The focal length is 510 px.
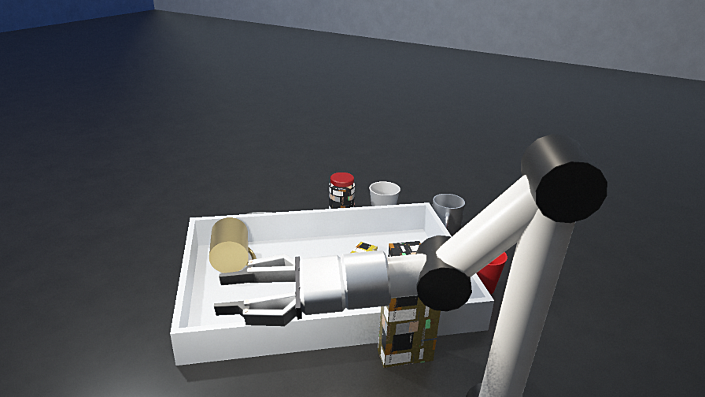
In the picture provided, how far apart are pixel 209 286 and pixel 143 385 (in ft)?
0.905

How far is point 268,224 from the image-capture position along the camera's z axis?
126.5cm

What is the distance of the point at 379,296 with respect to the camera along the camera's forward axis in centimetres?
60.9

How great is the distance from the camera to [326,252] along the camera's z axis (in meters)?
1.249

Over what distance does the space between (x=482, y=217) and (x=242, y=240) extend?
0.687m

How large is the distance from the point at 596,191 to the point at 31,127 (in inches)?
80.62

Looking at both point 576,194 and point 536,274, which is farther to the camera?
point 536,274

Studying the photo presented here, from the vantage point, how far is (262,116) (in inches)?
83.07

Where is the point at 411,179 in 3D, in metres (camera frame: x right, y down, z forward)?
(0.189, -0.061, 1.635)

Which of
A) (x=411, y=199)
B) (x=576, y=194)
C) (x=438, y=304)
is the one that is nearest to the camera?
(x=576, y=194)

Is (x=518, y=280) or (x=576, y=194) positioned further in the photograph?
(x=518, y=280)

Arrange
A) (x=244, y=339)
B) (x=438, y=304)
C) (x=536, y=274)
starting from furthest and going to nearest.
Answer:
(x=244, y=339), (x=438, y=304), (x=536, y=274)

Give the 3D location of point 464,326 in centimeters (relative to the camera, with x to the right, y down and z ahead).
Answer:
(22.1, 25.2, 101.2)

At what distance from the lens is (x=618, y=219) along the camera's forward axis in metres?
1.449

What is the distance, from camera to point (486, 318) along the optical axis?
101.3 centimetres

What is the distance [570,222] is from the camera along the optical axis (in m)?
0.500

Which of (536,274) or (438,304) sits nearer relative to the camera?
(536,274)

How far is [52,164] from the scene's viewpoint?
5.397ft

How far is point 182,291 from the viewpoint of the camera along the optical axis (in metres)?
0.989

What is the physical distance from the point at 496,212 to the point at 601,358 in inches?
23.65

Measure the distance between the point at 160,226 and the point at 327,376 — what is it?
2.187 feet

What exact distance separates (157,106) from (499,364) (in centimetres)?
194.9

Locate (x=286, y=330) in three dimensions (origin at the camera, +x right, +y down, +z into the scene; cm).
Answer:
(-11.9, 23.9, 93.1)
